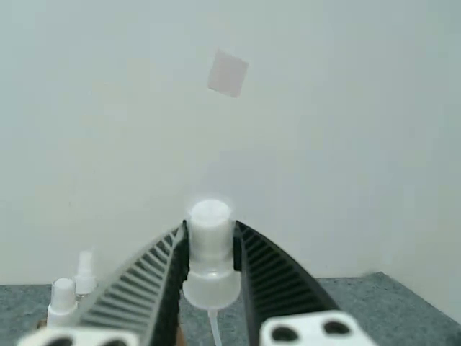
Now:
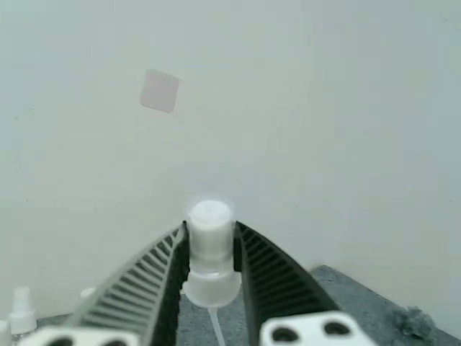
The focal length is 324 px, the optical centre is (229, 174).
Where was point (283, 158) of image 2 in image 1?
[348, 154]
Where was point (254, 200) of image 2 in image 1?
[312, 195]
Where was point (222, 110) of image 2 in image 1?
[288, 98]
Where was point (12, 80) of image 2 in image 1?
[92, 56]
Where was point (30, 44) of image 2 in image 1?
[110, 21]
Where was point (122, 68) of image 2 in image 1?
[193, 50]
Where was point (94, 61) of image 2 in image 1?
[167, 41]
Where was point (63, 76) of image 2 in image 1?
[137, 54]
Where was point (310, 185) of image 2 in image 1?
[374, 185]
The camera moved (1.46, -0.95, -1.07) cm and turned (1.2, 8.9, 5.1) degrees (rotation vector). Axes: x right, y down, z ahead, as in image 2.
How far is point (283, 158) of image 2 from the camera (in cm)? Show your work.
Same point in image 1: (348, 154)
Lens distortion: small
Corrected for the turn = (348, 154) rotated by (-1.2, -8.9, -5.1) degrees = (292, 154)
Parallax in x = 292 − 283 = 9 px, too small to triangulate
Depth ≈ 69.1 cm
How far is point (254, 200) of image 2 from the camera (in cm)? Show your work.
Same point in image 1: (312, 195)
Lens distortion: small
Corrected for the turn = (312, 195) rotated by (-1.2, -8.9, -5.1) degrees = (262, 196)
Parallax in x = 262 − 254 = 8 px, too small to triangulate
Depth ≈ 67.7 cm
